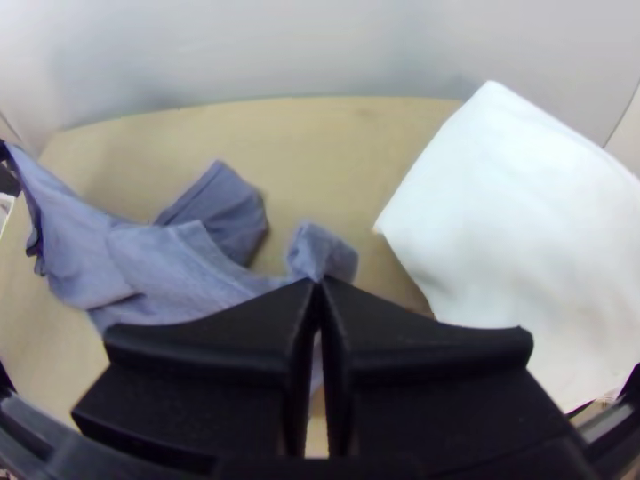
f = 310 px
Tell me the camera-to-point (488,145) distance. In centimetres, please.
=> 22.3 centimeters
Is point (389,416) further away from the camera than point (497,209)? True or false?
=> false
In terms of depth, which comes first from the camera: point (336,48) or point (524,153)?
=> point (524,153)
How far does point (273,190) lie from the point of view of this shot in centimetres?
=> 37.7 centimeters
